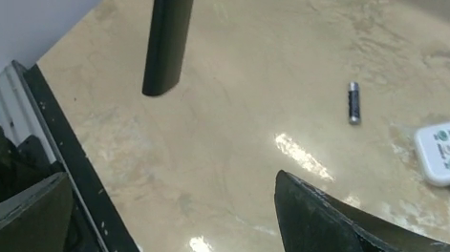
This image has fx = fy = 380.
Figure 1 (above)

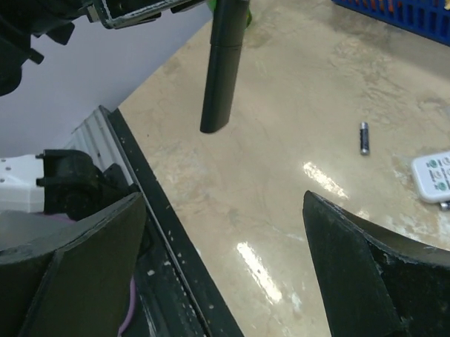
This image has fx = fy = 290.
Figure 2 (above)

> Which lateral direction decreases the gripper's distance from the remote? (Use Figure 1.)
right
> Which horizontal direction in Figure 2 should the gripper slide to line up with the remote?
right
